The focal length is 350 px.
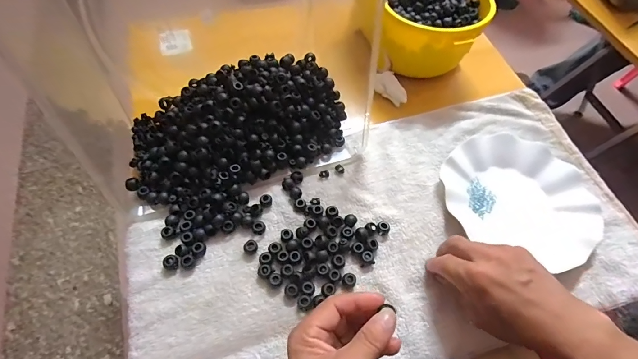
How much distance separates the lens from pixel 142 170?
1.344ft

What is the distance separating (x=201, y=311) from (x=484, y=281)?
0.272 m

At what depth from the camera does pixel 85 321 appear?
80.1 cm

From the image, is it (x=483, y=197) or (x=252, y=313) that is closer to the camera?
(x=252, y=313)

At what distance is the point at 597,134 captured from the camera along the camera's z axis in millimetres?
1184

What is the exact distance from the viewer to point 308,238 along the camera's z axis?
15.34 inches

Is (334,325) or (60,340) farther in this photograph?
(60,340)

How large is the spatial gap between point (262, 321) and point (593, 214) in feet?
1.362

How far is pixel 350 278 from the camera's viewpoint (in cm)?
37.3

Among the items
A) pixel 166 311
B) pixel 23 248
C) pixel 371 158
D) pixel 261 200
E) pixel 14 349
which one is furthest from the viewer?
pixel 23 248

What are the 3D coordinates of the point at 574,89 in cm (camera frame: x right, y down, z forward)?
(85.1, -29.8, 115.5)

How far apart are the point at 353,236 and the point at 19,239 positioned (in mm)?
970

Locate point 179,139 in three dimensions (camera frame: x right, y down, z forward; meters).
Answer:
(-0.166, -0.048, 0.414)

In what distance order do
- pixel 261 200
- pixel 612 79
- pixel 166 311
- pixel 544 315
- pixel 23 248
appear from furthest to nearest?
1. pixel 612 79
2. pixel 23 248
3. pixel 261 200
4. pixel 166 311
5. pixel 544 315

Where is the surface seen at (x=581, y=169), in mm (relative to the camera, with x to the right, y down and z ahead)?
(343, -13, 453)

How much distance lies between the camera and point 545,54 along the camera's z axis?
1552 mm

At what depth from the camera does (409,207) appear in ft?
1.411

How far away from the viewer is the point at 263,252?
39.0 cm

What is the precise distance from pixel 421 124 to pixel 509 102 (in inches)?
6.04

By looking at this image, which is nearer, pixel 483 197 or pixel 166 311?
pixel 166 311

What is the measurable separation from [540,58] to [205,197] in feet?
5.679

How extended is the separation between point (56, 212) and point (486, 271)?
1064 millimetres

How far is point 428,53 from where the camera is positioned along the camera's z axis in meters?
0.485
